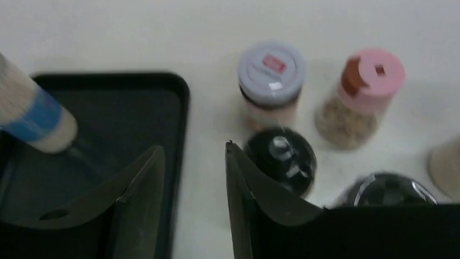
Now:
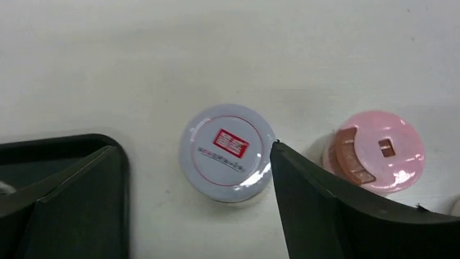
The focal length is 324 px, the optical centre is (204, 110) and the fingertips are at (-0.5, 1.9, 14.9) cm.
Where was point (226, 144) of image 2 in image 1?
[271, 63]
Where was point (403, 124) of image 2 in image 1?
[394, 59]
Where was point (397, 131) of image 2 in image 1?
[388, 62]
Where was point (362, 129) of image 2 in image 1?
[364, 58]
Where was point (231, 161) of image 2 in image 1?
[273, 73]
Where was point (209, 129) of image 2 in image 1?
[260, 54]
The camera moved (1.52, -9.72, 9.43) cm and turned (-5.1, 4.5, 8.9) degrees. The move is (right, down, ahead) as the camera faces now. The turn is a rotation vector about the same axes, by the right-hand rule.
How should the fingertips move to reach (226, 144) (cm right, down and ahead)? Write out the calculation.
In image 1: (271, 63)
Lens distortion: small
With the camera's turn undone = (271, 63) rotated by (5.1, -4.5, -8.9) degrees = (236, 26)
Shift in y = 26 − 144 = -118 px
Pixels from centre = 26 − 110 = -84 px
Depth = (focal length × move down − pixels from centre × move ahead) ÷ shift = (324 × (-9.72) − (-84) × 9.43) ÷ (-118) = (-3149.28 − (-792.12)) ÷ (-118) = -2357.16 ÷ (-118) = 20.0 cm
Right of the camera = (x − centre x) × depth ÷ focal length = (226 − 204) × 20.0 ÷ 324 = 1.4 cm
Down from the camera = (y − centre y) × depth ÷ focal length = (144 − 110) × 20.0 ÷ 324 = 2.1 cm
From the fingertips = (right, down, depth) − fingertips = (1.4, 2.1, 20.0) − (-0.5, 1.9, 14.9) = (1.9, 0.2, 5.1) cm
Between the fingers? no
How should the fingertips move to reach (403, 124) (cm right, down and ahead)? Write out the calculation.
In image 1: (394, 59)
Lens distortion: small
With the camera's turn undone = (394, 59) rotated by (5.1, -4.5, -8.9) degrees = (353, 5)
Shift in y = 5 − 124 = -119 px
Pixels from centre = 5 − 110 = -105 px
Depth = (focal length × move down − pixels from centre × move ahead) ÷ shift = (324 × (-9.72) − (-105) × 9.43) ÷ (-119) = (-3149.28 − (-990.15)) ÷ (-119) = -2159.13 ÷ (-119) = 18.1 cm
Right of the camera = (x − centre x) × depth ÷ focal length = (403 − 204) × 18.1 ÷ 324 = 11.1 cm
Down from the camera = (y − centre y) × depth ÷ focal length = (124 − 110) × 18.1 ÷ 324 = 0.8 cm
From the fingertips = (right, down, depth) − fingertips = (11.1, 0.8, 18.1) − (-0.5, 1.9, 14.9) = (11.6, -1.1, 3.2) cm
Between the fingers? no
